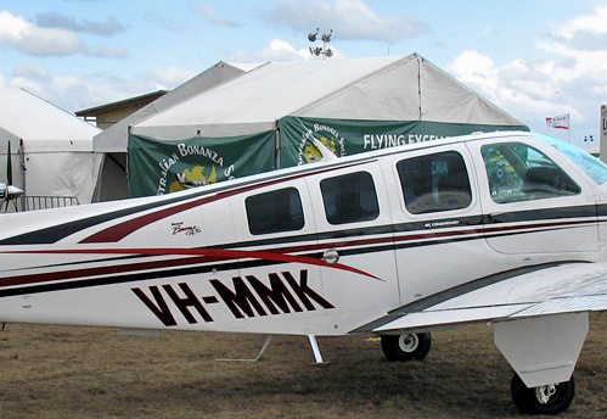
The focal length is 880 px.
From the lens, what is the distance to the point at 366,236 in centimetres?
726

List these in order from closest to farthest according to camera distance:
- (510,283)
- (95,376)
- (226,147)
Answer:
(510,283) < (95,376) < (226,147)

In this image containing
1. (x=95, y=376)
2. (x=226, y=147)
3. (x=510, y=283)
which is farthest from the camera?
(x=226, y=147)

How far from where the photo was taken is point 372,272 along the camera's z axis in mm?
7251

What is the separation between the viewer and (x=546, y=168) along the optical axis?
7559 mm

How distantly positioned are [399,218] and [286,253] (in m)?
0.98

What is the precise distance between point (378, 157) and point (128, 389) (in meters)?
3.12

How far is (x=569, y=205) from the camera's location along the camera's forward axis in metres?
7.49

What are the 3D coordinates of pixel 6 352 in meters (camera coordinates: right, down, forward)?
(-3.32, 1.61, 10.00)

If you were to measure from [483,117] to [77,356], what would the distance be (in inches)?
448

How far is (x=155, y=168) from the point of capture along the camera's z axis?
17639mm

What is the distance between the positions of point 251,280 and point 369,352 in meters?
2.81

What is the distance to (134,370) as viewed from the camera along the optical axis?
888cm

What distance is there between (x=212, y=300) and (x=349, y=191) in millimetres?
1435

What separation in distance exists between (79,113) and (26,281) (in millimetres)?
43214

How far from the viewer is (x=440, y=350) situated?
958cm

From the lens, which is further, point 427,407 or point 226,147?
point 226,147

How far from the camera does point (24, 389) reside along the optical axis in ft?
26.8

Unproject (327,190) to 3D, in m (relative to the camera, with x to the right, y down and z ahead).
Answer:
(0.20, -0.15, 7.32)

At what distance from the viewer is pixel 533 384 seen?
6.68 m

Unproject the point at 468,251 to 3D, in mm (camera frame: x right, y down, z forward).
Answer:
(1388, 352, 7346)

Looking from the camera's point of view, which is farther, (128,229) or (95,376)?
(95,376)

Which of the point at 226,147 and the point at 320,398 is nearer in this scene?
the point at 320,398
